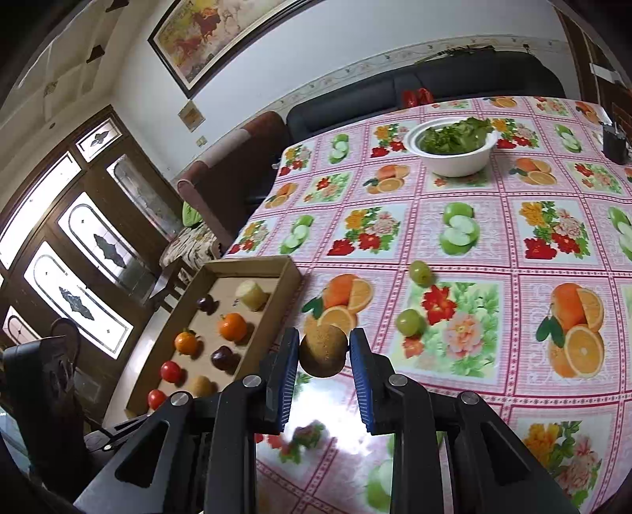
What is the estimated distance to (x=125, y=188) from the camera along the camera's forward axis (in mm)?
2164

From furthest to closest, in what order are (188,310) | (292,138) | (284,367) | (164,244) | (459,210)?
(164,244) > (292,138) > (188,310) > (459,210) > (284,367)

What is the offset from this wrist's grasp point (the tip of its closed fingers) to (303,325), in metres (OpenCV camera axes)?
(-0.023, 0.023, 0.135)

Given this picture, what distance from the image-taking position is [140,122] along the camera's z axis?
1.965 metres

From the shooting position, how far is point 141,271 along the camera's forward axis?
2.443 meters

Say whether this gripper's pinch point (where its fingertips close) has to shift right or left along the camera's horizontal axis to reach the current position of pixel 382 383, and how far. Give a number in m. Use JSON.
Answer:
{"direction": "right", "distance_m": 0.020}

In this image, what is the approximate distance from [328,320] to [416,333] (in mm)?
95

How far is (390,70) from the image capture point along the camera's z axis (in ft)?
3.641

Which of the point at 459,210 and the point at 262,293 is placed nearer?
the point at 459,210

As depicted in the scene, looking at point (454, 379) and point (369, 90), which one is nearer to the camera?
point (454, 379)

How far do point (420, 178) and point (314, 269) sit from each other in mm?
217

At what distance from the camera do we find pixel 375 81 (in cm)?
110.5

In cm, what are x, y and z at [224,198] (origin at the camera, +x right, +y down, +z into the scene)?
(-58.9, -43.9, 132.6)

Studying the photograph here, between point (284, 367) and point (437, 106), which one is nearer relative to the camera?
point (284, 367)

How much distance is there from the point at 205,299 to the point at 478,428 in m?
0.372

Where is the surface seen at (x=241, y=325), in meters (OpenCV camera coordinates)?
(-0.097, 0.063, 0.273)

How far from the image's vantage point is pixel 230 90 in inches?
60.69

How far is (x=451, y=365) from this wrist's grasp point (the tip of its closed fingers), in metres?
0.113

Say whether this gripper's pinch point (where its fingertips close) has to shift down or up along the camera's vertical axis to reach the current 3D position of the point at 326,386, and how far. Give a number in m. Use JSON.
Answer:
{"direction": "down", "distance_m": 0.067}

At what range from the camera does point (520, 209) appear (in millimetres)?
211

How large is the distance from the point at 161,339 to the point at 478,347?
16.48 inches

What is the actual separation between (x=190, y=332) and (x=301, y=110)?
5.340ft

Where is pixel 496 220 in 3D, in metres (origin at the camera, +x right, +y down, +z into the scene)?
(0.198, -0.059, 0.222)

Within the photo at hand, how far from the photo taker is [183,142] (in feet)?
7.092

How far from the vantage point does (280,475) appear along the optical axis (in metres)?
0.155

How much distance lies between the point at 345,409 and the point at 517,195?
1.029 feet

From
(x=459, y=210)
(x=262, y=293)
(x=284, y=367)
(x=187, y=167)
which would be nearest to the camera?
(x=284, y=367)
